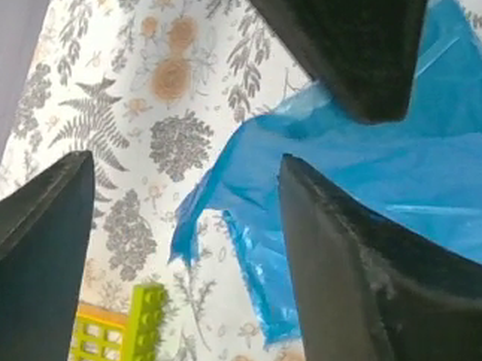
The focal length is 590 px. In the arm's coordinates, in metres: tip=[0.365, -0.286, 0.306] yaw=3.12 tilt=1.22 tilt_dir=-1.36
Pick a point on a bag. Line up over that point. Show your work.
Bag: pixel (463, 120)
Where the gripper would land: (421, 226)
Offset right in the image ≈ 0.061 m
Offset up in the image ≈ 0.012 m
Image right, in the arm's axes = (cos(yaw), sin(yaw)) = (cos(3.12), sin(3.12)) = (-1.000, 0.022)
Image up, in the arm's axes = (-sin(yaw), cos(yaw)) = (-0.022, -1.000)
Move = offset right × image right + offset up × image up = 0.061 × (-1.000, 0.022) + 0.012 × (-0.022, -1.000) = (-0.061, -0.011) m
Target = tip + move = (0.365, -0.286) + (-0.061, -0.011) = (0.304, -0.297) m
Distance to move = √((-0.061)² + (-0.011)²) = 0.062 m
Already lined up (within 0.02 m)? 0.062 ≥ 0.02, so no
